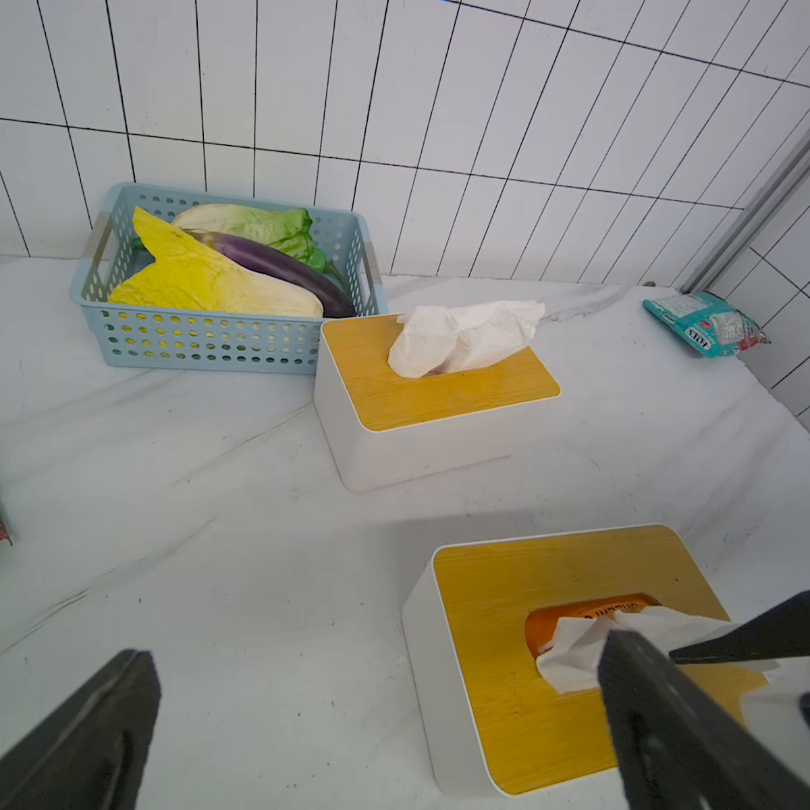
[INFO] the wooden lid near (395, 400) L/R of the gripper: right
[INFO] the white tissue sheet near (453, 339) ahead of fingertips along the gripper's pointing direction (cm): 29.7
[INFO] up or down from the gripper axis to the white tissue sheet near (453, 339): down
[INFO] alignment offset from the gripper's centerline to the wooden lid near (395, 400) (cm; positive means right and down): [3.6, 8.0]
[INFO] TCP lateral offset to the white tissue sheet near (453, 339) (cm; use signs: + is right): 8.4
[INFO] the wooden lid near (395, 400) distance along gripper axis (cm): 28.1
